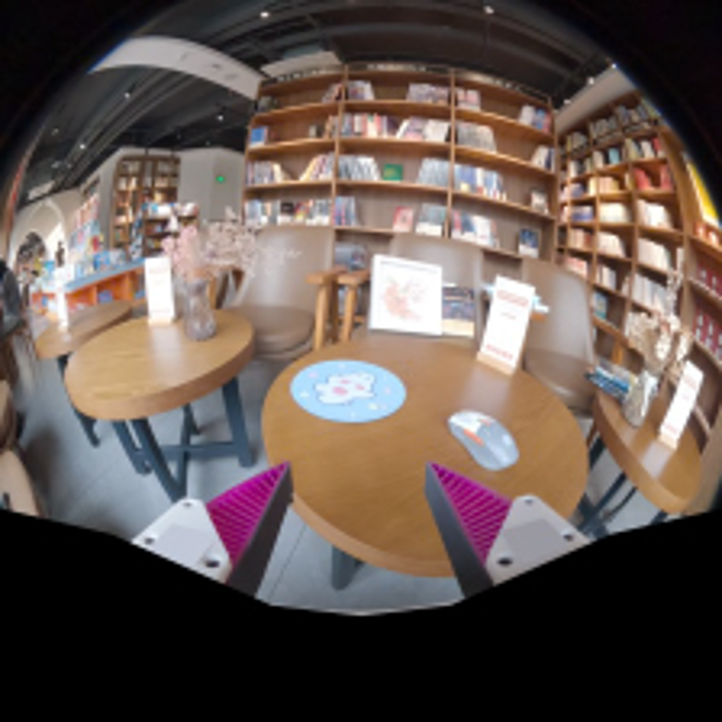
How much more depth does the point at (275, 272) have than the mouse near (485, 436)? Use a full sentence.
Subtracting the depth of the mouse near (485, 436) from that of the point at (275, 272) gives 0.949 metres.

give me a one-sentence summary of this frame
A gripper with two magenta-ribbed fingers faces a round wooden table holding a mouse, a round mat, a framed picture and a sign, with chairs and full bookshelves behind.

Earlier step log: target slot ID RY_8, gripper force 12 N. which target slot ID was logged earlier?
RY_8

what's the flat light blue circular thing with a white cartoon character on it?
It's a round mat, like a mouse pad.

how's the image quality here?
Well lit, slightly soft, strong fisheye distortion

